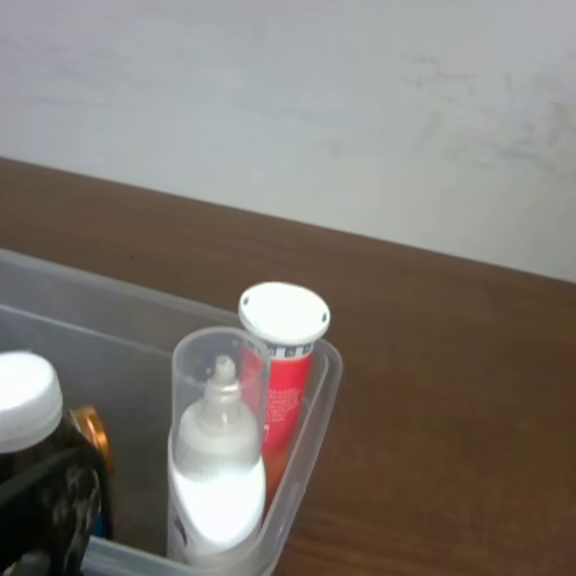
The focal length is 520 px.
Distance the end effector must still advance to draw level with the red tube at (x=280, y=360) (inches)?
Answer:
roughly 3.5 inches
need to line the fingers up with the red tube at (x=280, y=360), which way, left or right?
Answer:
left
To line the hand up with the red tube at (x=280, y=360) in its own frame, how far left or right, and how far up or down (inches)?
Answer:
left: 0.9 inches and down: 1.3 inches
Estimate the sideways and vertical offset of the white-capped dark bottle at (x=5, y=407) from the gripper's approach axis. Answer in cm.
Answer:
left: 11.1 centimeters and down: 3.5 centimeters
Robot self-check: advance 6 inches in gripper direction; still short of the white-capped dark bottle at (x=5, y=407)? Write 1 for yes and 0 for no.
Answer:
0
